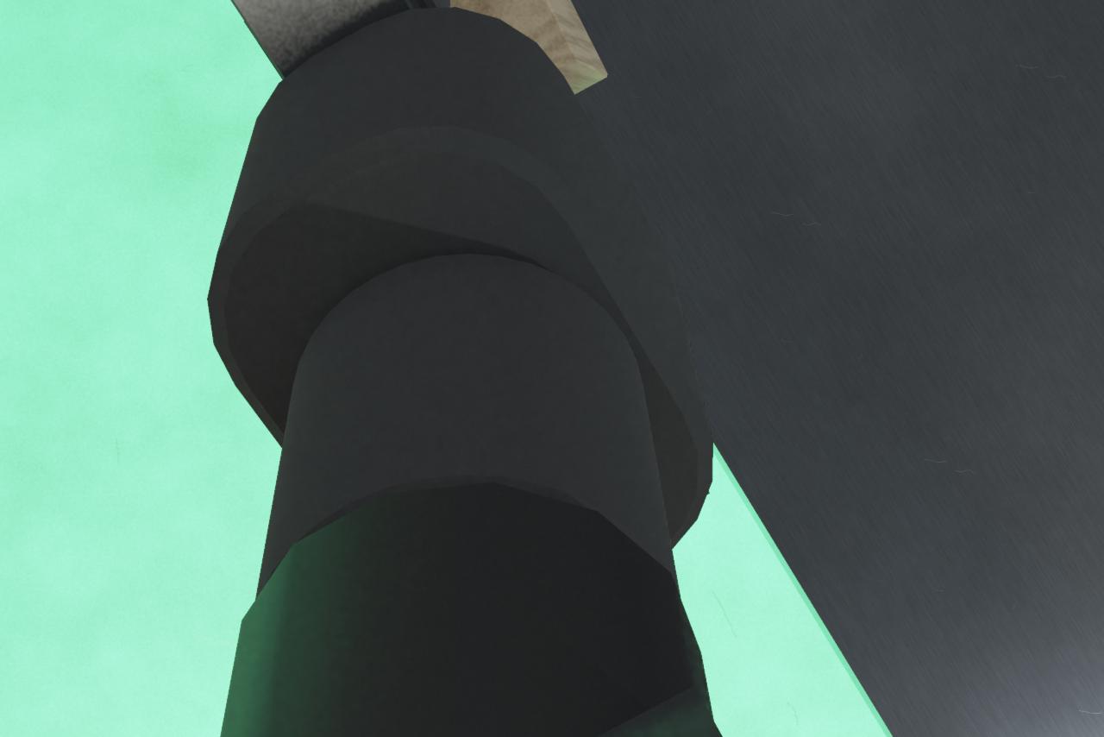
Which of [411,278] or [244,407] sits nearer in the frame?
[411,278]

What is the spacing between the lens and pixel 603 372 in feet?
0.68

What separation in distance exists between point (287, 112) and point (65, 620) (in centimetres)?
39.4

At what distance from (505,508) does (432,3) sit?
0.12 metres

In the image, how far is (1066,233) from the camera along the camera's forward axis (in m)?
1.44

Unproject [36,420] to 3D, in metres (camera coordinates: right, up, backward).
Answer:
(-0.177, -0.018, -0.602)

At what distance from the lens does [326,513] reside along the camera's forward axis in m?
0.18

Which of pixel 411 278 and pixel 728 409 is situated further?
pixel 728 409

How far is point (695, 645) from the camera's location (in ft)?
0.59

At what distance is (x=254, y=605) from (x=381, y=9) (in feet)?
0.38

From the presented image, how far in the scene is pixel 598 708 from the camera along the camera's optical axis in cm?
14.6

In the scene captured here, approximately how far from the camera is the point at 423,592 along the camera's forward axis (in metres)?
0.16

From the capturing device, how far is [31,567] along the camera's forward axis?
1.964ft

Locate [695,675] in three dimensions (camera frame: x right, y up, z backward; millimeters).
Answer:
(14, -30, -169)

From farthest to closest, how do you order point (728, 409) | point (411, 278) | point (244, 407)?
point (728, 409) > point (244, 407) > point (411, 278)

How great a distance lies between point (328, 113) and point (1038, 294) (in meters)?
1.28

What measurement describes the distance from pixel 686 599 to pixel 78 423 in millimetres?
216

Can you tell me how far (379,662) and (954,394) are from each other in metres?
1.33

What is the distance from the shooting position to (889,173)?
1446 millimetres

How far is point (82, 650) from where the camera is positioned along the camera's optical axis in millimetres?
597

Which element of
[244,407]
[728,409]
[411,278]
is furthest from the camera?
[728,409]

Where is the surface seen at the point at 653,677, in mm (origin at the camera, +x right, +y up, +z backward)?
(9, -28, -157)

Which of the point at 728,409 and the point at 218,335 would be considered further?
the point at 728,409
